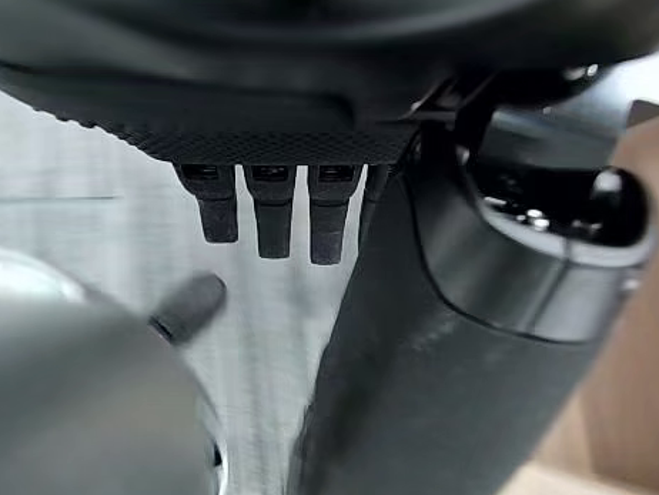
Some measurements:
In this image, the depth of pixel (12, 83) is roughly 2.3 inches.
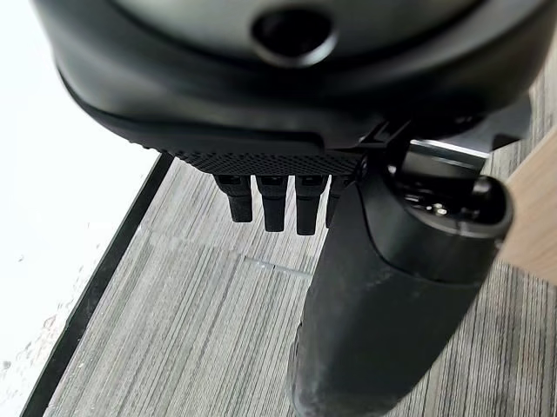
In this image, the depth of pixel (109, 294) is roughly 24.0 inches.
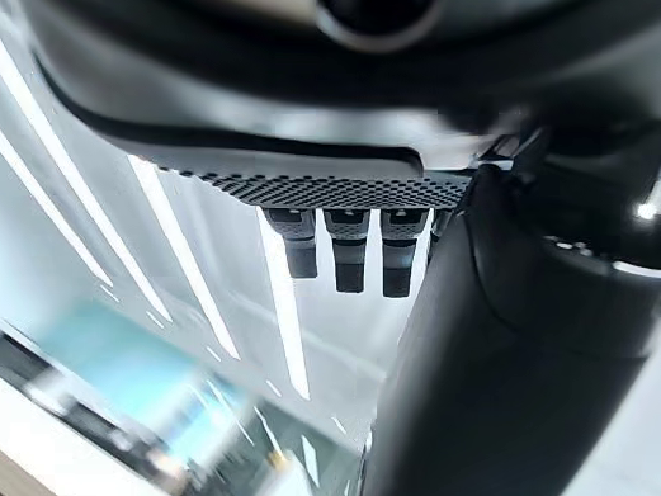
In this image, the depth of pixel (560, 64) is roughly 1.8 inches.
